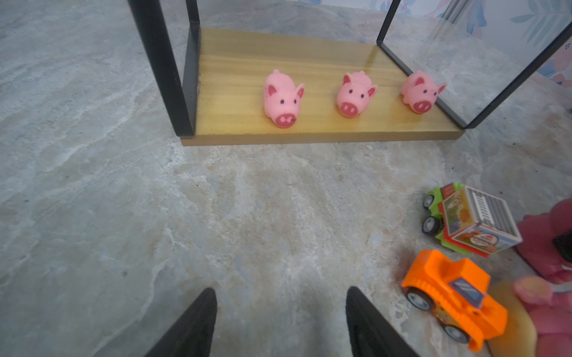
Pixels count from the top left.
Input: As seen in the photo, which lies farther from the camera: the orange car at (445, 286) or the pig at (283, 94)? Use a full sentence.
Output: Ranking the orange car at (445, 286) and the pig at (283, 94) by depth, the farther comes out as the pig.
Input: Not the length, the width: how wide is the pig at (283, 94)? Use a full sentence.
Output: In reality, the pig at (283, 94) is 0.031 meters wide.
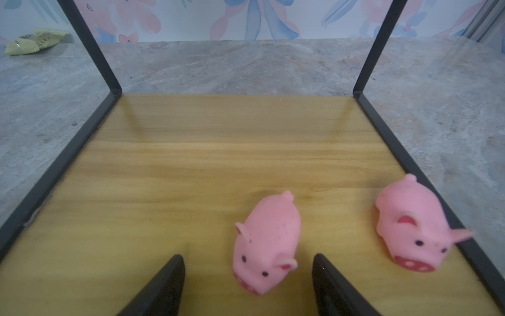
Input: As seen in the photo, which lies farther from the camera: the small pink pig at (271, 229) or the bottom board at (177, 166)? Use a full sentence.
Output: Ranking the small pink pig at (271, 229) and the bottom board at (177, 166) by depth, the farther comes out as the bottom board.
Input: Not the length, the width: how wide is the small pink pig at (271, 229)? Use a full sentence.
Output: In reality, the small pink pig at (271, 229) is 0.030 meters wide.
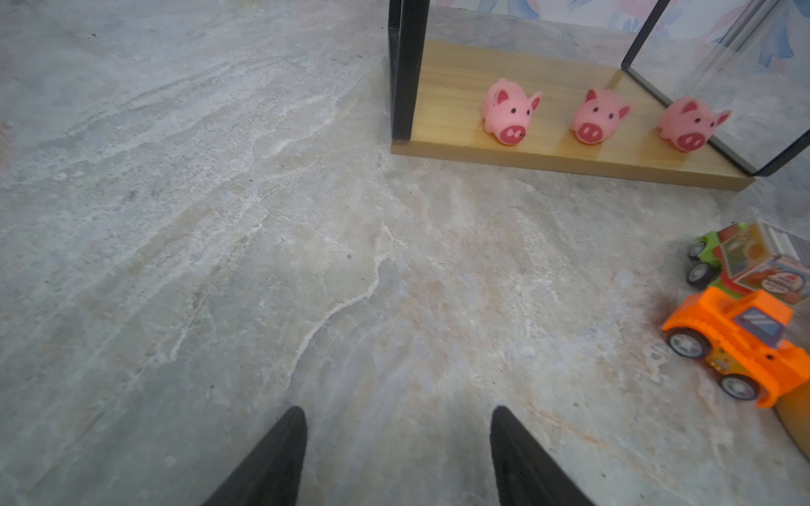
Input: As seen in the photo, which lies farther from the camera: the orange car at (727, 331) or the small pink pig at (507, 109)? Use a full sentence.
Output: Ranking the orange car at (727, 331) and the small pink pig at (507, 109) by depth, the farther comes out as the small pink pig.
